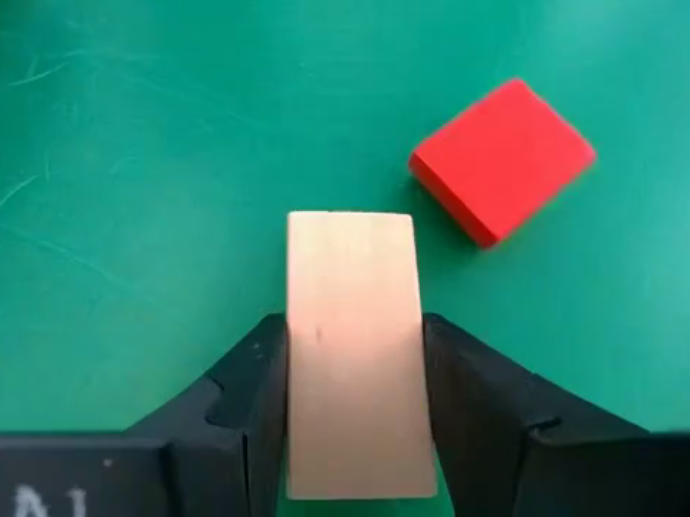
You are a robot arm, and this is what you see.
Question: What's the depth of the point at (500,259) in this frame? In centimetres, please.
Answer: 11.7

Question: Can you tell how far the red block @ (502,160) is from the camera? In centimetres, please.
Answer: 10.6

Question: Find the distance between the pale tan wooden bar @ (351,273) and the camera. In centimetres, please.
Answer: 9.6

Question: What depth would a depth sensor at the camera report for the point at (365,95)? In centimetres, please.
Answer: 12.8

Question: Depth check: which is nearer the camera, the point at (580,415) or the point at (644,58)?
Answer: point at (580,415)

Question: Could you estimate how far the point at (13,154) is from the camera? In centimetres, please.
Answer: 10.4

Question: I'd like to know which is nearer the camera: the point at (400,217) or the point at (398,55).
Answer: point at (400,217)

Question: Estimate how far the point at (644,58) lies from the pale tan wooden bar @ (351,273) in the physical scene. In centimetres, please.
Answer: 12.5

